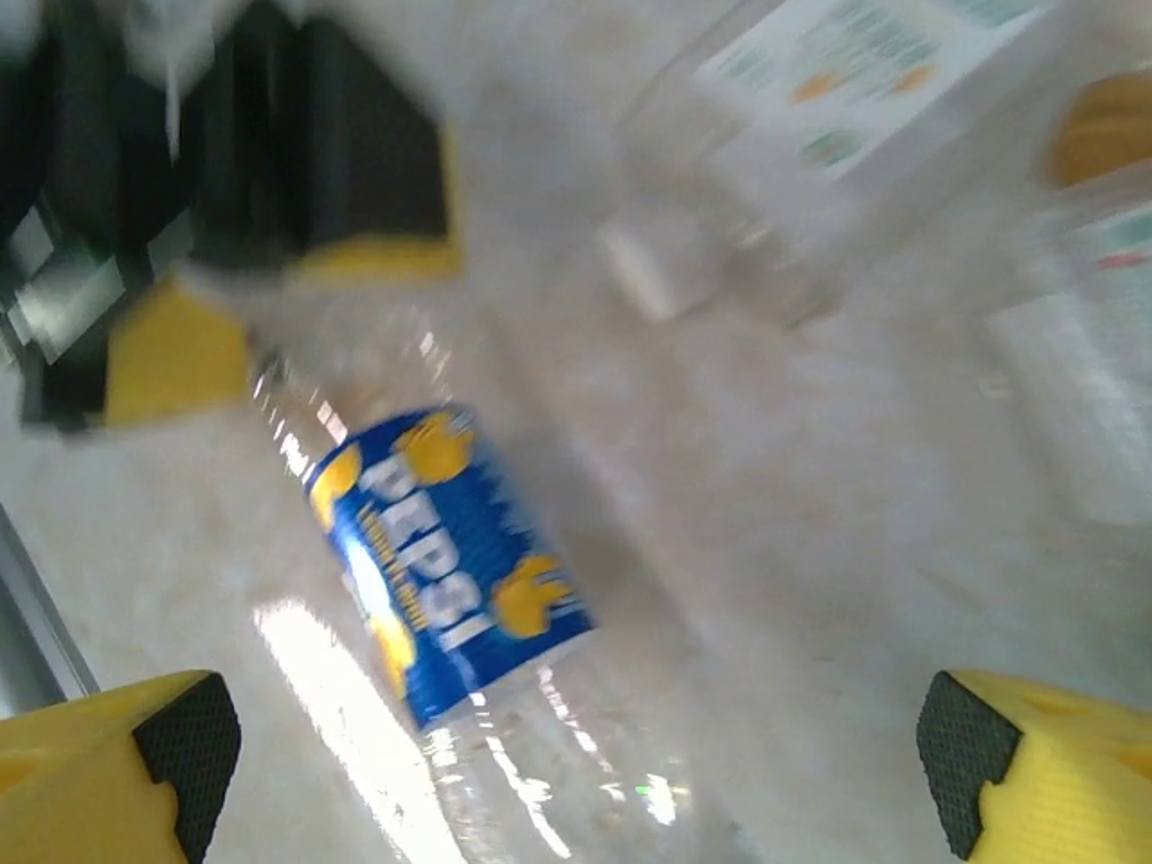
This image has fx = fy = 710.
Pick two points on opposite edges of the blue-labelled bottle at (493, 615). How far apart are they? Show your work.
Actual size ≈ 5.4 cm
Edge pixels: (389, 679), (566, 572)
Size in pixels = √((566 - 389)² + (679 - 572)²) = 207 px
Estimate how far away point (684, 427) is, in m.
0.243
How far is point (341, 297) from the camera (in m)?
0.278
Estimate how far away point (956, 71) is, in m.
0.205
